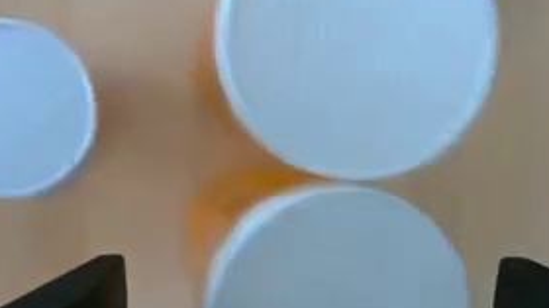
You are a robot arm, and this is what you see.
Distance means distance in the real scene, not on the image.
### Report the point-to-point distance between the spot at pixel (148, 169) and the spot at pixel (102, 226).
about 1.9 cm

### Now find how far the spot at pixel (4, 301) is from the spot at pixel (110, 183).
about 3.9 cm

### Can you tell me which is farther away, the spot at pixel (4, 301) or the spot at pixel (234, 46)?
the spot at pixel (4, 301)

### Give the depth of the spot at pixel (110, 183) relative to the camera.
about 16.1 cm

### Tell me the distance between the spot at pixel (234, 46) and the spot at pixel (191, 36).
about 8.3 cm

